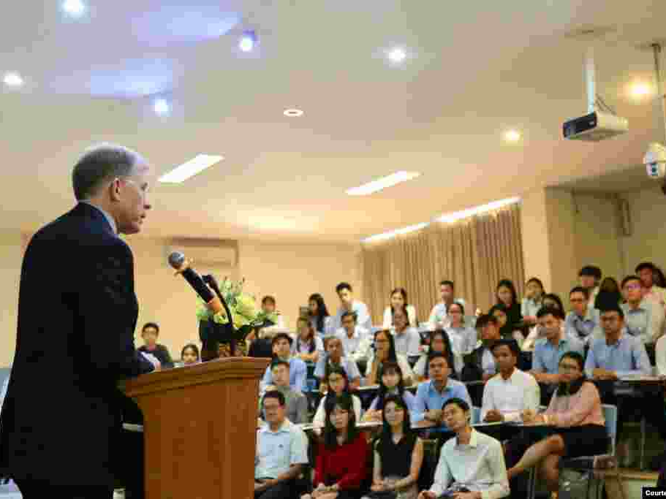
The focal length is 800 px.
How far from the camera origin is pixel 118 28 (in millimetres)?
4780

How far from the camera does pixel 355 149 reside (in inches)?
304

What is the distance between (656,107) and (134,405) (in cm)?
639

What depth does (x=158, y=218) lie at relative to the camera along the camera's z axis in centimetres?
1088

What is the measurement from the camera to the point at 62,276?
142cm

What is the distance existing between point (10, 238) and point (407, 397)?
736 cm

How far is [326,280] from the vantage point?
13.9m

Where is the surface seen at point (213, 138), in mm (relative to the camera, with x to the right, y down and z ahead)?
(-1072, -993, 7153)

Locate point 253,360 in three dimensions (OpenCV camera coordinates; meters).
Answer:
(-0.14, 0.20, 1.43)

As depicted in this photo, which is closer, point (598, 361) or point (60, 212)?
point (598, 361)

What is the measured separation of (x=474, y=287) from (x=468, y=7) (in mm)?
7079

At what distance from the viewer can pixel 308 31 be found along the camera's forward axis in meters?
4.96

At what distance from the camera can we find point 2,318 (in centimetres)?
1126

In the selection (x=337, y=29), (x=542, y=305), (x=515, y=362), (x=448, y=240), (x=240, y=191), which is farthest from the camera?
(x=448, y=240)

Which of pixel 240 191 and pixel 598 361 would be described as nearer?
pixel 598 361

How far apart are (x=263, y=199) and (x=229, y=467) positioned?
8505 mm

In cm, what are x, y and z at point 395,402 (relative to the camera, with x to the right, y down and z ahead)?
(41, 99, 522)

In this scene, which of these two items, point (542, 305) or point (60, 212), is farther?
point (60, 212)

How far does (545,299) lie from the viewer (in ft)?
25.2

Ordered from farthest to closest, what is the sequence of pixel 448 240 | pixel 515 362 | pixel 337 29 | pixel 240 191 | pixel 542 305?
pixel 448 240, pixel 240 191, pixel 542 305, pixel 515 362, pixel 337 29

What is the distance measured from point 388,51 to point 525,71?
1.13 metres

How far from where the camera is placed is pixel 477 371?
274 inches

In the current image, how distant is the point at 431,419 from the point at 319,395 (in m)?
1.51
